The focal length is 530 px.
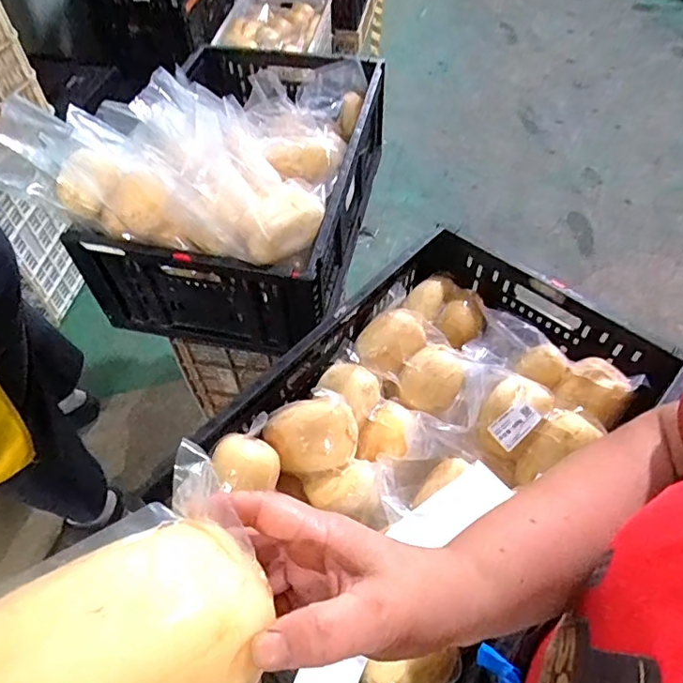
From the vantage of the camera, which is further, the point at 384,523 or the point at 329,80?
the point at 329,80

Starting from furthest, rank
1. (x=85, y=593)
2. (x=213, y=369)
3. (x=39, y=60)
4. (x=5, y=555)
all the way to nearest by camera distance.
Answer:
(x=39, y=60) > (x=5, y=555) > (x=213, y=369) > (x=85, y=593)

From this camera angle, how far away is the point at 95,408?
4.910 ft

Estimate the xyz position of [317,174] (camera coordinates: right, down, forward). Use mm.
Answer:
(-41, -284, 918)

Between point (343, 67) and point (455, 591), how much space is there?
100.7cm

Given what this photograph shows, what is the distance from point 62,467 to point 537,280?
1030 mm

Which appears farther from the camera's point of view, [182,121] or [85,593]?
[182,121]

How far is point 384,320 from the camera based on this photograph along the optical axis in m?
0.768

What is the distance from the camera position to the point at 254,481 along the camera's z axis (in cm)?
60.1

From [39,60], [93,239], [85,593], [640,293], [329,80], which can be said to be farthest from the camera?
[39,60]

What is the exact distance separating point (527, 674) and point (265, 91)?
1020 millimetres

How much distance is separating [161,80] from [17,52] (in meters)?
0.692

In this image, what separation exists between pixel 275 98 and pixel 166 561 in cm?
97.3

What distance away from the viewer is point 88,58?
6.786 feet

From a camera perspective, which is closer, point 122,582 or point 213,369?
point 122,582

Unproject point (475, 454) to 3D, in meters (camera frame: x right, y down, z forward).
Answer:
(0.176, 0.150, 0.700)

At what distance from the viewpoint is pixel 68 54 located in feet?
6.829

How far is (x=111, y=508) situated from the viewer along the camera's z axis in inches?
50.47

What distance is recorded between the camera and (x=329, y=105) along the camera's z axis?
1062 mm

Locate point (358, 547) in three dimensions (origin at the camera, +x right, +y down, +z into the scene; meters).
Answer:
(0.008, 0.100, 0.254)

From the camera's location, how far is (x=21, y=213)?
56.58 inches

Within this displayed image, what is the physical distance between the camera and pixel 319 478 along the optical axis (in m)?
0.645

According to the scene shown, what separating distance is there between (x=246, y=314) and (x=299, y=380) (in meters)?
0.200
